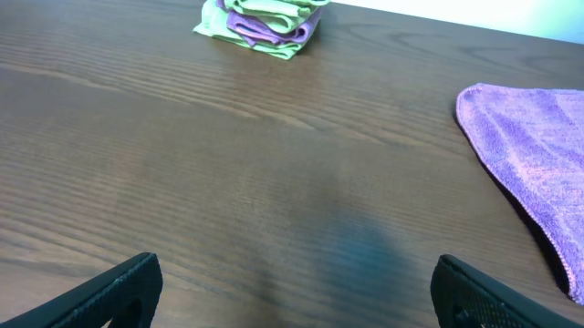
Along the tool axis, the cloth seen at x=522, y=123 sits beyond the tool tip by 26.3 centimetres.
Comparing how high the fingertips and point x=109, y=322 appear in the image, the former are higher.
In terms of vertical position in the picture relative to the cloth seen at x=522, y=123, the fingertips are further down.
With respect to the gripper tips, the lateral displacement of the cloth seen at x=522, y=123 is 26.9 centimetres to the right.
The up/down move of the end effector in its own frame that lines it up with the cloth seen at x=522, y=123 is 3.7 centimetres down.
